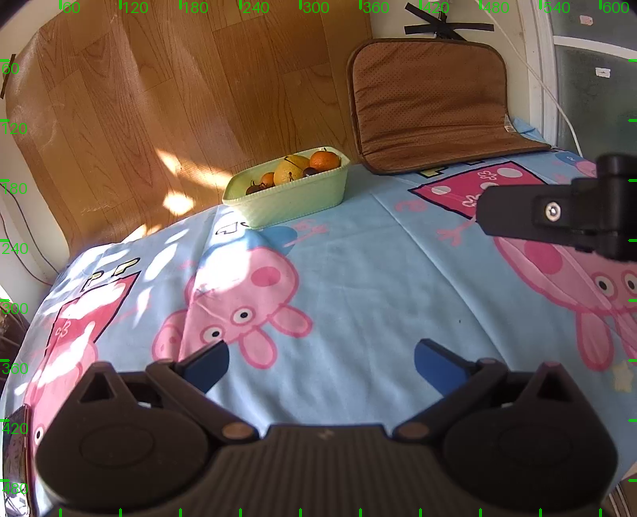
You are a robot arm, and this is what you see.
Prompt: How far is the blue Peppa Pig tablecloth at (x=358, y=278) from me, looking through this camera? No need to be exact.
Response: 263 mm

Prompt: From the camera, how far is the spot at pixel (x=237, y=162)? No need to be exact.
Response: 526 mm

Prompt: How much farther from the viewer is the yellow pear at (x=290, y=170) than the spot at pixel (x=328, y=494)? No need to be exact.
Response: 370 mm

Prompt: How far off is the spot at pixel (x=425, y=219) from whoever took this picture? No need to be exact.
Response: 312 mm

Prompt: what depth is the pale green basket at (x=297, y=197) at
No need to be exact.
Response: 360 mm

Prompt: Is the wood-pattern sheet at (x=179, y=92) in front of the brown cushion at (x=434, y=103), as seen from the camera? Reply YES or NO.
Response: YES

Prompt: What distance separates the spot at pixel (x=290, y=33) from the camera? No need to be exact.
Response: 375 mm

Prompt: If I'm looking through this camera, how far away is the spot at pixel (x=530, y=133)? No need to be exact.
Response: 536 mm

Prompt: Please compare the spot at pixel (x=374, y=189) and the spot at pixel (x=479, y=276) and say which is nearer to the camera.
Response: the spot at pixel (x=479, y=276)

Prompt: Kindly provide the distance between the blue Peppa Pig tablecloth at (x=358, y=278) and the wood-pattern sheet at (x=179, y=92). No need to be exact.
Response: 459 mm

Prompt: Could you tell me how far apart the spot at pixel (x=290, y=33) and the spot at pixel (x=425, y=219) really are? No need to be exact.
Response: 389 mm

